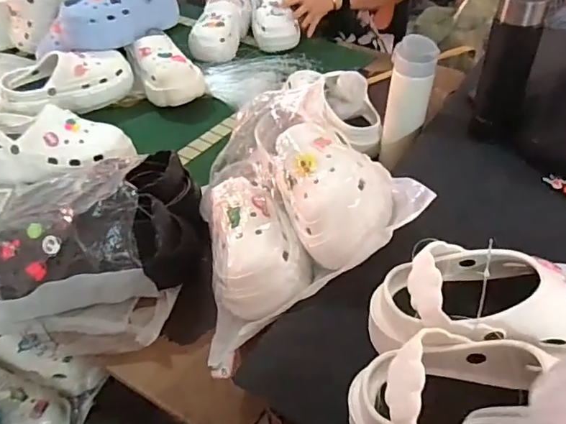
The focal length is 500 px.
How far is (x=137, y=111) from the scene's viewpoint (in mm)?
1045

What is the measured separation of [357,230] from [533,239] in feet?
0.860

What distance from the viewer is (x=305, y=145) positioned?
23.12 inches

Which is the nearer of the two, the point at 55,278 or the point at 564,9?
the point at 55,278

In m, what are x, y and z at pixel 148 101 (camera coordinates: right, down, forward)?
(-0.281, -0.231, 1.057)

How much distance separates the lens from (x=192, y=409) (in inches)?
22.24

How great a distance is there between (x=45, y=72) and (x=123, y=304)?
1.843 feet

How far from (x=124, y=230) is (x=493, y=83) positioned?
54.1cm

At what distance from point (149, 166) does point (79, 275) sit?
0.591 feet

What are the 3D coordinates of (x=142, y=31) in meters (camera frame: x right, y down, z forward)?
(-0.303, -0.387, 1.085)

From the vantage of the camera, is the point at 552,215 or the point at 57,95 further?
the point at 57,95

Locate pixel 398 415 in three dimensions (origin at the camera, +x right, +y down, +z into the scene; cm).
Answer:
(8.4, 14.8, 36.1)

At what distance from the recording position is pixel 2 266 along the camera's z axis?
61.1 centimetres

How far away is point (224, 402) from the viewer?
56.8 cm

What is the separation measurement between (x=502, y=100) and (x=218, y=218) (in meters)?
0.434

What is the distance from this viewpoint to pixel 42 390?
2.550ft

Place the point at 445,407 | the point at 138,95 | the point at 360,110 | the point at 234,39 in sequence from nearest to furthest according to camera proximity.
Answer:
1. the point at 445,407
2. the point at 360,110
3. the point at 138,95
4. the point at 234,39

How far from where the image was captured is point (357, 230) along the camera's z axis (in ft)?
1.723

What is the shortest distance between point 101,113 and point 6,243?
46.7cm

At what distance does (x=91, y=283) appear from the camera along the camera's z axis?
0.629m

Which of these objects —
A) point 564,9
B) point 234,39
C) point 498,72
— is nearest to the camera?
point 498,72

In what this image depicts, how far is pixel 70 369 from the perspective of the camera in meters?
0.811

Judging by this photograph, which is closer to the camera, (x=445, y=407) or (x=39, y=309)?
(x=445, y=407)
